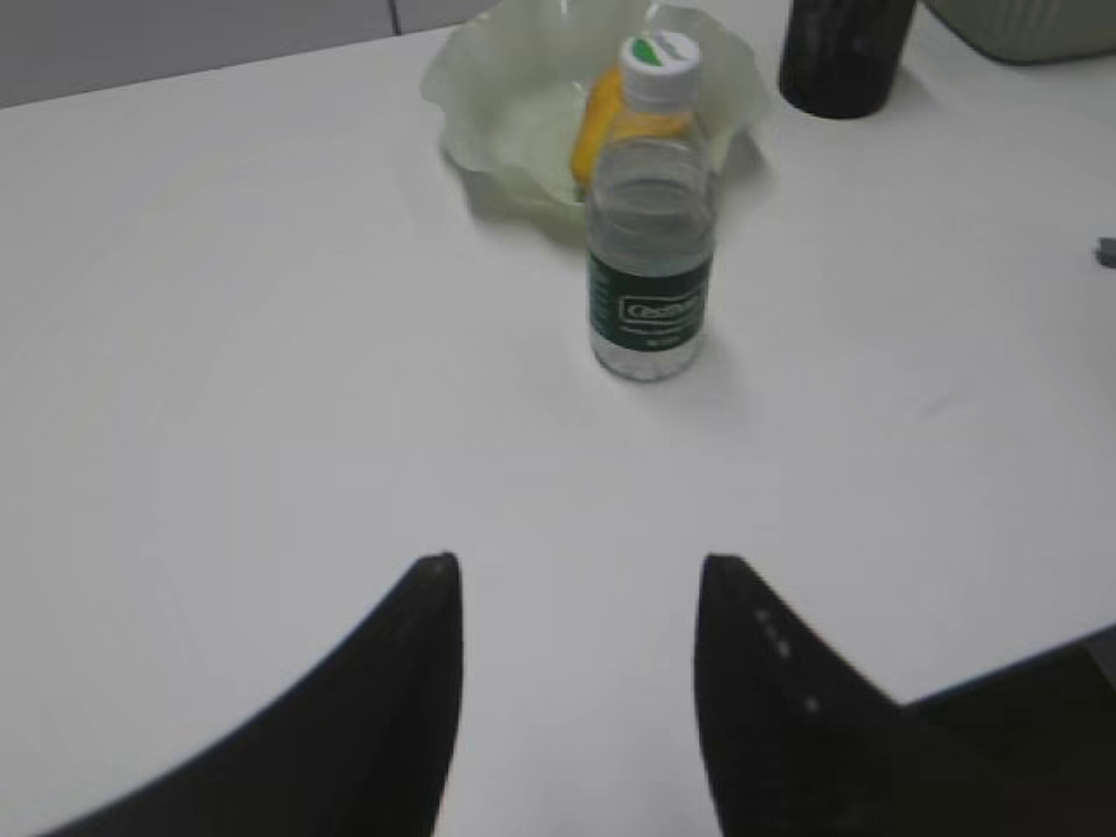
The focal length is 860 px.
The width across the bottle located at 649,208 works out to 6 centimetres.
In camera coordinates, the bottle located at 649,208 has a depth of 36 centimetres.
